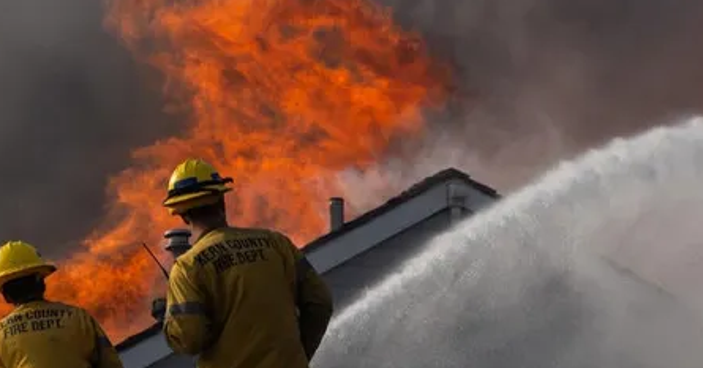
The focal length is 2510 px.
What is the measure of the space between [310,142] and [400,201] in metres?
14.7

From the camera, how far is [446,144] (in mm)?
37035

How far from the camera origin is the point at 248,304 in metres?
8.61

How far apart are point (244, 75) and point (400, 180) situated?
2.97 m

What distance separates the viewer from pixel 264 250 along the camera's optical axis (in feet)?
28.6

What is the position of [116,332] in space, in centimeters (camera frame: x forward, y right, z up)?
(3174, -296, -187)

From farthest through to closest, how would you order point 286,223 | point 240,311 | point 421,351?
point 286,223, point 421,351, point 240,311

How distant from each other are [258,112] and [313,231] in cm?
274

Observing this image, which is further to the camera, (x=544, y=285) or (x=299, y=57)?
(x=299, y=57)

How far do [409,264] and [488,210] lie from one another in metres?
0.85

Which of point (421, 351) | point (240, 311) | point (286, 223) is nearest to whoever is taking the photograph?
point (240, 311)

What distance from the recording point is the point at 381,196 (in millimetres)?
34071

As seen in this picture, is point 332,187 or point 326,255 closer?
point 326,255

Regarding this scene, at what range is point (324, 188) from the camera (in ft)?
108

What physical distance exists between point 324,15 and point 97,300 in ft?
19.9

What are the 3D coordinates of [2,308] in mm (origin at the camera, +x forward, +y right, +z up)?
(36686, -5066, -1812)

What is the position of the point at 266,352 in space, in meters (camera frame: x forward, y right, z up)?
(8.60, -0.29, -0.58)

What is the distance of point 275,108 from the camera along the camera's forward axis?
33998 mm

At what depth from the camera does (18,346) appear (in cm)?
882

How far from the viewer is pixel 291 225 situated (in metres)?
31.9

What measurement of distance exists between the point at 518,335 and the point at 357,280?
52.7 inches

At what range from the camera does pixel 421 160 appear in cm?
3536
